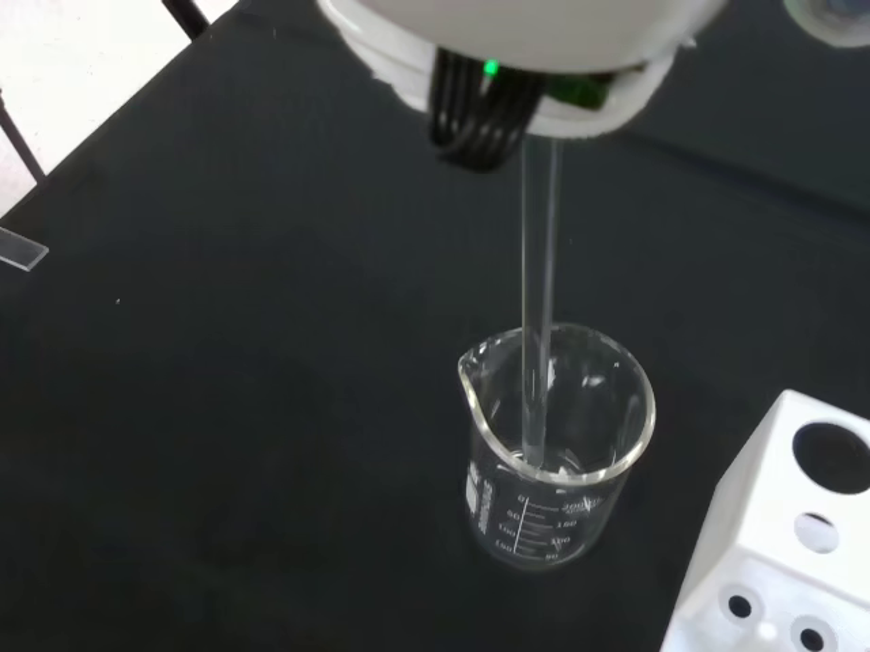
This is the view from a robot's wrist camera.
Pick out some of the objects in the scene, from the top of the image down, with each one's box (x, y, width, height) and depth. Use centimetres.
1. clear plastic strip: [0, 227, 49, 45]; 47.3 cm
2. clear glass beaker: [458, 323, 197, 247]; 33.9 cm

